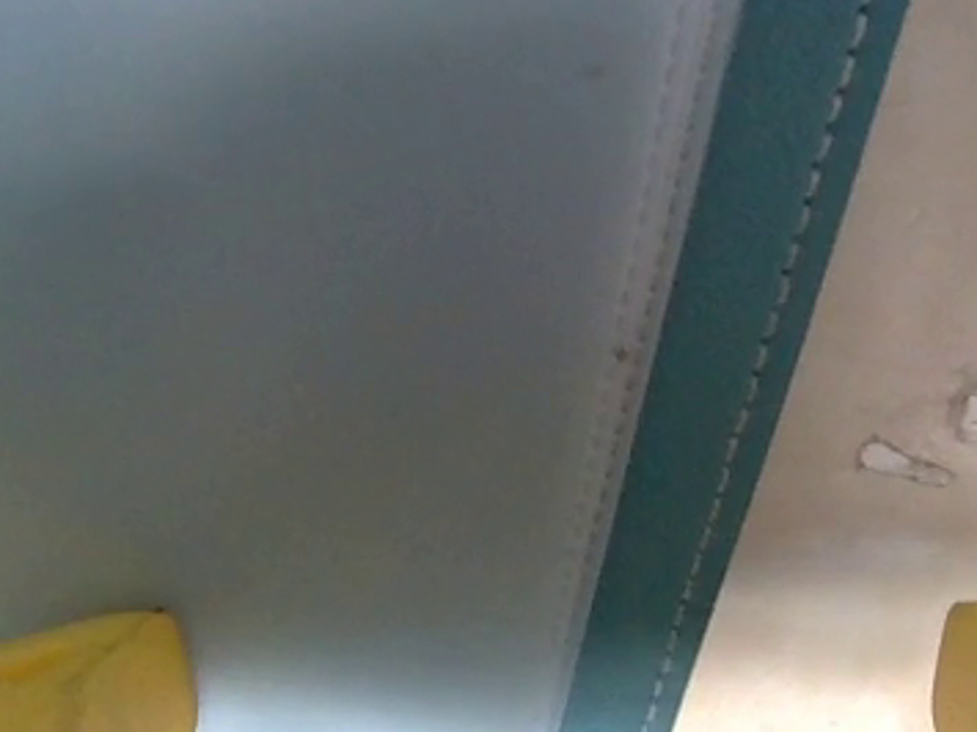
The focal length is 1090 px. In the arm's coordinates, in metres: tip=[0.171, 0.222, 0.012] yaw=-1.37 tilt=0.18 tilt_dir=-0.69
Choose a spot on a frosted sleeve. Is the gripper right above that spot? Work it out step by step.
Frosted sleeve: at (221, 210)
Where the gripper would land: (550, 622)
Error right in the picture ~ -0.025 m
Error up in the picture ~ 0.040 m
Picture right, in the arm's axes = (cos(yaw), sin(yaw)) = (cos(-1.37), sin(-1.37)) = (0.199, -0.980)
Picture up, in the arm's axes = (-sin(yaw), cos(yaw)) = (0.980, 0.199)
Move = error right * picture right + error up * picture up = -0.025 * (0.199, -0.980) + 0.040 * (0.980, 0.199) = (0.034, 0.032) m
Target = tip + move = (0.171, 0.222) + (0.034, 0.032) = (0.205, 0.254) m
Distance to move = sqrt(0.034**2 + 0.032**2) = 0.047 m
Lined up (within 0.02 m)? 0.047 >= 0.02, so no
